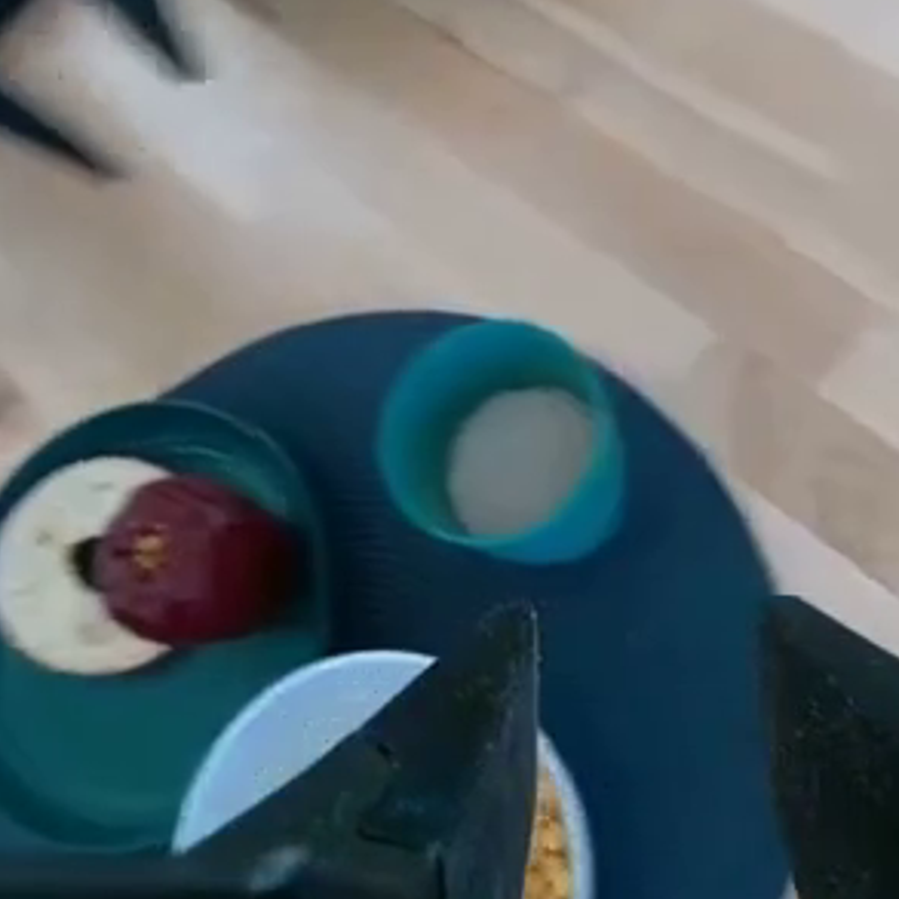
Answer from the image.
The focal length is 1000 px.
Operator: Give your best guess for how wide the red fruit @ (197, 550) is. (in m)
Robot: About 0.077 m
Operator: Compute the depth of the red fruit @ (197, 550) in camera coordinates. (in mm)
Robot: About 392 mm
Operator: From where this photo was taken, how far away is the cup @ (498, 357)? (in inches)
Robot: About 14.3 in
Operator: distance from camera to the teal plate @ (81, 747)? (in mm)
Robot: About 458 mm
